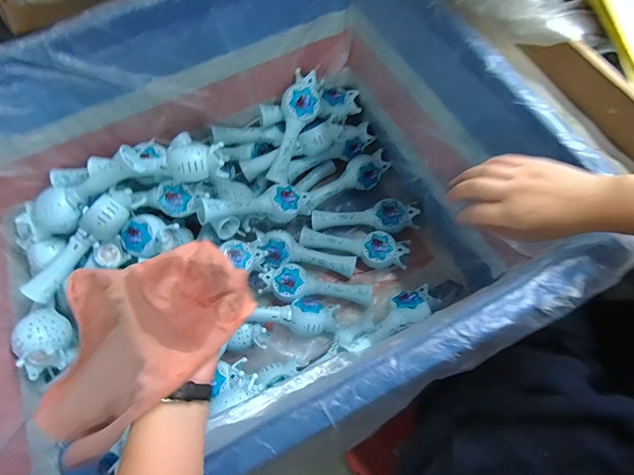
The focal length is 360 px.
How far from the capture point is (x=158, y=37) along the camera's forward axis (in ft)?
1.800

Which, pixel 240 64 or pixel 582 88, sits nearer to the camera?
pixel 582 88

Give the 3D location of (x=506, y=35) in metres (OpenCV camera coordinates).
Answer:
(0.246, -0.262, 0.461)

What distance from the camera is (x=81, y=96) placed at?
57.3 centimetres

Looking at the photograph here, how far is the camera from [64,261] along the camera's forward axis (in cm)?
61.2

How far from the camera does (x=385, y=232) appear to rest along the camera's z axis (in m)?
0.755

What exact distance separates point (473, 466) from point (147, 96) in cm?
72.5

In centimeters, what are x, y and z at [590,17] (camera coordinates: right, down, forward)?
(32.9, -26.5, 42.8)

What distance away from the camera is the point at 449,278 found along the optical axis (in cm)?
76.3

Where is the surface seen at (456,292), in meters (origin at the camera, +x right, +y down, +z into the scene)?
(0.289, 0.113, 0.737)

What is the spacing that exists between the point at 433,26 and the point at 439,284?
0.475m

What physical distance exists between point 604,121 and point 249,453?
0.527 metres

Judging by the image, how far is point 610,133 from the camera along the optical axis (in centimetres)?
42.7

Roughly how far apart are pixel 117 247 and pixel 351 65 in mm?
598

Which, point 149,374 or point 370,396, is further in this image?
point 370,396

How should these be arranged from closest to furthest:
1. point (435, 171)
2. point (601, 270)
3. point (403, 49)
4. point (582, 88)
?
point (601, 270)
point (582, 88)
point (403, 49)
point (435, 171)

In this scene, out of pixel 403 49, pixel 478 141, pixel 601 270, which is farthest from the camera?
pixel 403 49

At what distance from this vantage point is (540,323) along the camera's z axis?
1.072 feet

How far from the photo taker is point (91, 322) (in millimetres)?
335

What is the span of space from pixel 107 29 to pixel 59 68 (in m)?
0.096

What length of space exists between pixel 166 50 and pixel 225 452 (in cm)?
57.7

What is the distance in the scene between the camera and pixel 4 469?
1.536 ft

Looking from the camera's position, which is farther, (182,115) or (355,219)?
(355,219)
